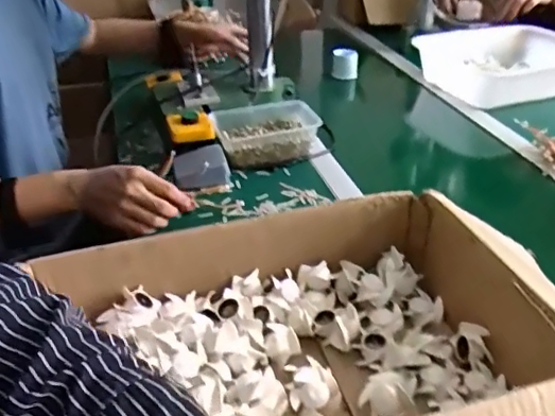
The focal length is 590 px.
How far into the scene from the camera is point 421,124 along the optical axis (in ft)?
4.615

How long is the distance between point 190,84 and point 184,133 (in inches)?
6.24

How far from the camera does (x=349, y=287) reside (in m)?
0.640

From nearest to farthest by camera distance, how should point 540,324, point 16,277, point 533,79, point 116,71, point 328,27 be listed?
point 16,277 < point 540,324 < point 533,79 < point 116,71 < point 328,27

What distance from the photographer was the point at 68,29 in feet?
4.196

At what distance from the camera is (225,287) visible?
634 mm

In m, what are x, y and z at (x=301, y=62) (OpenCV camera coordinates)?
(0.084, -0.501, 2.044)

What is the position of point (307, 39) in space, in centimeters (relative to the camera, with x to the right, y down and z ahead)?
(10.2, -57.9, 204.9)

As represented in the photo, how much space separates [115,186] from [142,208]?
0.046m

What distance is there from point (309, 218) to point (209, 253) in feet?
0.362

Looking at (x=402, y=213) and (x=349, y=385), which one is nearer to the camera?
(x=349, y=385)

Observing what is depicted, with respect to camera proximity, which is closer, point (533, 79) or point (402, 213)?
point (402, 213)

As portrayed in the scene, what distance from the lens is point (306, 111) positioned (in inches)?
43.11

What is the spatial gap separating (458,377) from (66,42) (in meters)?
1.122

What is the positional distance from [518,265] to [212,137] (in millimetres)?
539

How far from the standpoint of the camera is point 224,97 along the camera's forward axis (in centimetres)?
111.2

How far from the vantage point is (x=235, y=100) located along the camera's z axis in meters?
1.109

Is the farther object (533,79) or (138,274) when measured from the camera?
(533,79)

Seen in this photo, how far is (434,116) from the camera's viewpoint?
137.8 cm

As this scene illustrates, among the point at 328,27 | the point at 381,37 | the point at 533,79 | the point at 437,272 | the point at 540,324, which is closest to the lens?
the point at 540,324

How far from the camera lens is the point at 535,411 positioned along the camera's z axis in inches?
15.57

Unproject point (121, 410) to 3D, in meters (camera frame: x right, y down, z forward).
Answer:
(-0.069, 0.089, 0.263)

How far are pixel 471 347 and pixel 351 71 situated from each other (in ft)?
3.098
